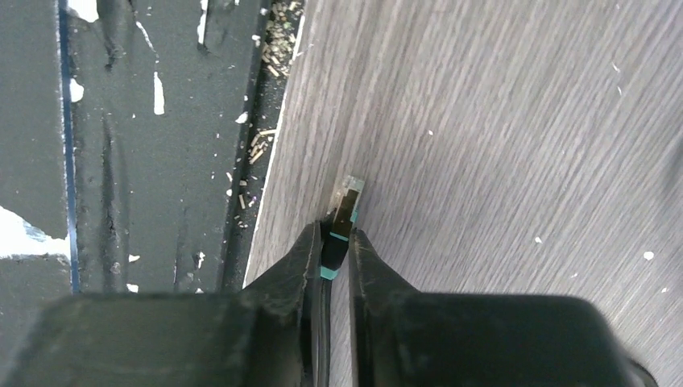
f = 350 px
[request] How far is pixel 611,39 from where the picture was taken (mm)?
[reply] 127 millimeters
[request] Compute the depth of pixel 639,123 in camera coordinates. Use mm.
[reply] 142 millimeters
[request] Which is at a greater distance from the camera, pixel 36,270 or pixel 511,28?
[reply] pixel 36,270
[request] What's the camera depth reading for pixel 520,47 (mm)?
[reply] 126 millimeters
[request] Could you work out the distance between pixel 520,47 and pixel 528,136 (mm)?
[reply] 35 millimeters
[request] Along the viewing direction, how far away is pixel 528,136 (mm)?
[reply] 141 millimeters
